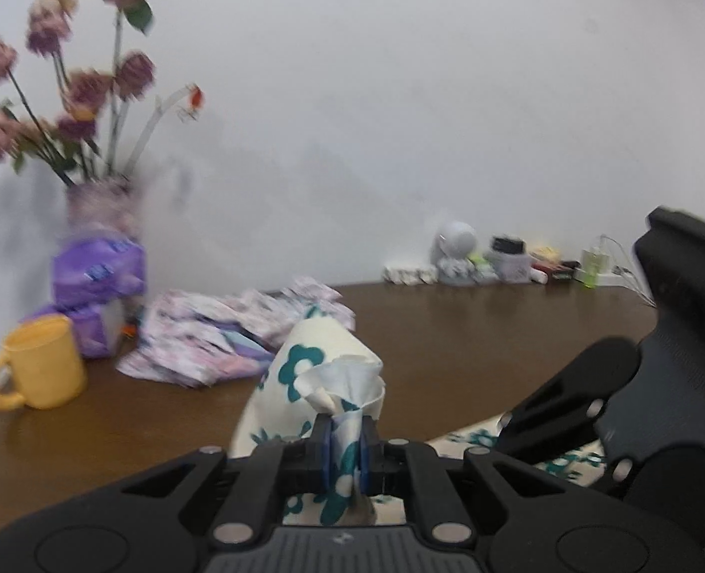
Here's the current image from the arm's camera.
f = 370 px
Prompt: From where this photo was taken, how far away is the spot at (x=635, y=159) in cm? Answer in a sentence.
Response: The spot at (x=635, y=159) lies at roughly 98.4 cm from the camera.

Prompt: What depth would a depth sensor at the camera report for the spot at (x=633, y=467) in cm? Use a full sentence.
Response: The distance from the camera to the spot at (x=633, y=467) comes out to 10.0 cm.

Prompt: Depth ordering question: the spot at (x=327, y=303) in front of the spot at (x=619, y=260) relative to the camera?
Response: Yes

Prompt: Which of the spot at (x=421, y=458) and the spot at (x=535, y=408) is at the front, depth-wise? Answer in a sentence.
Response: Depth-wise, of the spot at (x=421, y=458) and the spot at (x=535, y=408), the nearer is the spot at (x=421, y=458).

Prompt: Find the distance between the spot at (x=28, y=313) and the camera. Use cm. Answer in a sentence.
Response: By my estimate, the spot at (x=28, y=313) is 54.8 cm from the camera.

